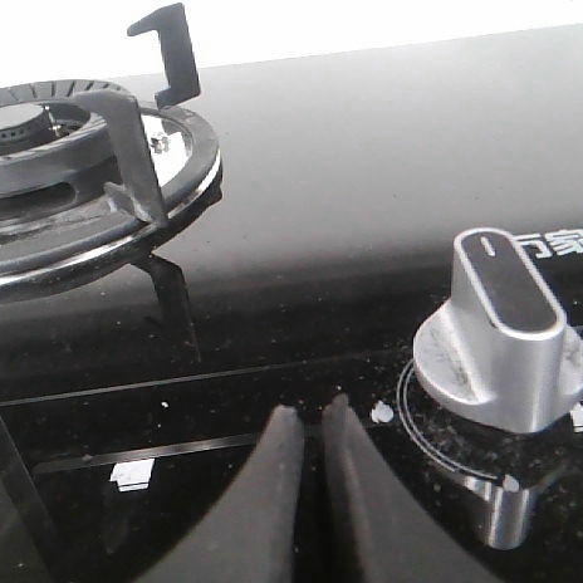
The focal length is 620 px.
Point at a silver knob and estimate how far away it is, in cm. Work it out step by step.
Pixel: (503, 361)
Opposite edges: (475, 421), (537, 272)
Apparent size = √((537 − 475)² + (421 − 272)²) = 161 px
Real size ≈ 4.0 cm
Depth = focal length × real size / apparent size = 620 × 4.0 / 161 = 15.4 cm
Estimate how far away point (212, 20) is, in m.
0.553
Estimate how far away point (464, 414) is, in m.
0.157
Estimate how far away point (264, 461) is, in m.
0.090
